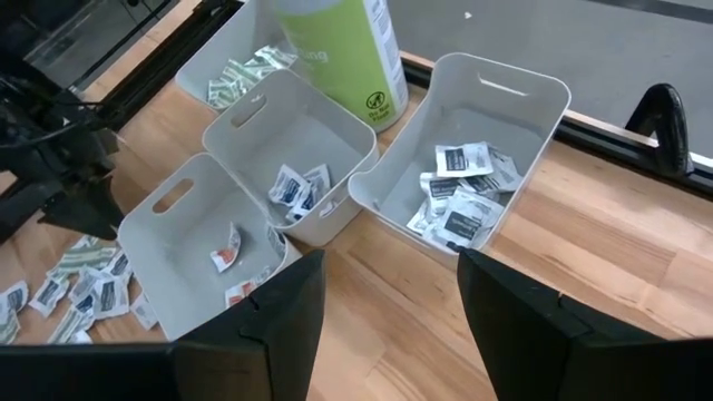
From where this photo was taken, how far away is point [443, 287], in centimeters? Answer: 35.3 centimeters from the camera.
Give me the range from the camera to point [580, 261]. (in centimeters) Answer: Estimated at 32.9 centimeters.
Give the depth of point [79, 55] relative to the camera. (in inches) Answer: I'd estimate 99.9 inches.
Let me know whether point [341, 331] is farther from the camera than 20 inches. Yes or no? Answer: No.
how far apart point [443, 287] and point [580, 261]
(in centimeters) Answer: Best guess: 12.7 centimeters.
